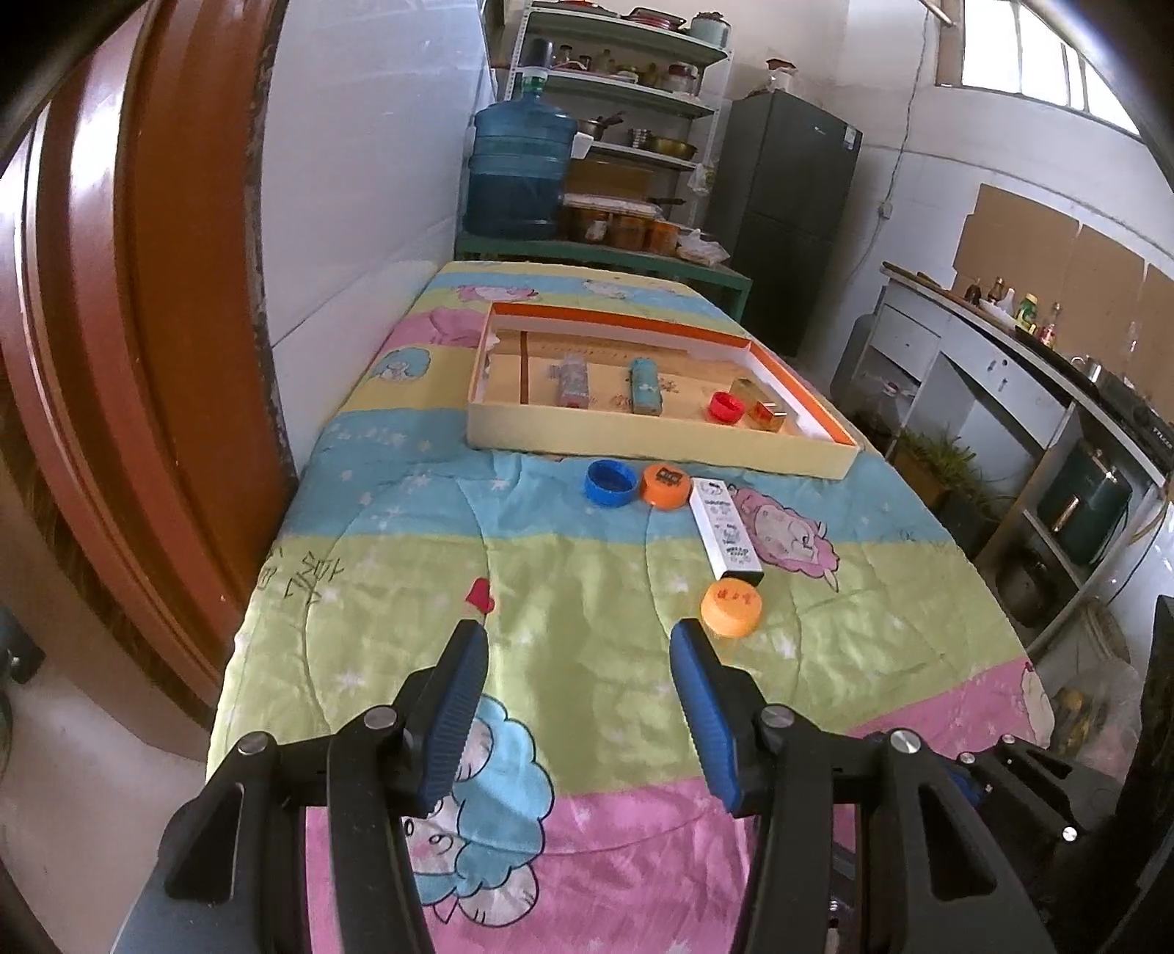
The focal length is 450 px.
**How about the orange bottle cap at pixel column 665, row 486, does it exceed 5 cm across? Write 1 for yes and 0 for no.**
0

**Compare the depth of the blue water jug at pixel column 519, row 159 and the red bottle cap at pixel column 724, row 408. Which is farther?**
My answer is the blue water jug.

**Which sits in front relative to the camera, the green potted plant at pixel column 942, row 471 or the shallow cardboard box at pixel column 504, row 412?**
That would be the shallow cardboard box.

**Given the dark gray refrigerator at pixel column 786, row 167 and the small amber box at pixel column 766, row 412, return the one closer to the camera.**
The small amber box, it seems.

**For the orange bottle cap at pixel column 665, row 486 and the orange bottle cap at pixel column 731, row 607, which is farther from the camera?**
The orange bottle cap at pixel column 665, row 486, I'd say.

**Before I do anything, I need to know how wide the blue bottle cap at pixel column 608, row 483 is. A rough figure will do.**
Around 3 cm across.

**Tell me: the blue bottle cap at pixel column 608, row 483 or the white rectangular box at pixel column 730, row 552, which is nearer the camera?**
Looks like the white rectangular box.

